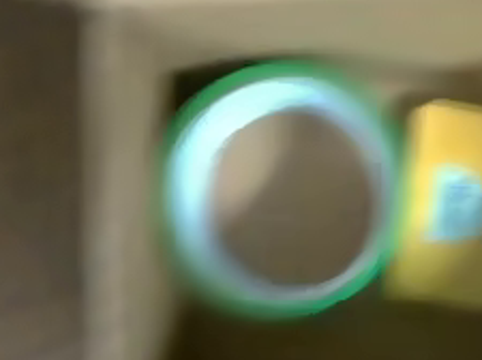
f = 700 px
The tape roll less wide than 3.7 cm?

no

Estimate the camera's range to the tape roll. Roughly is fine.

26 cm

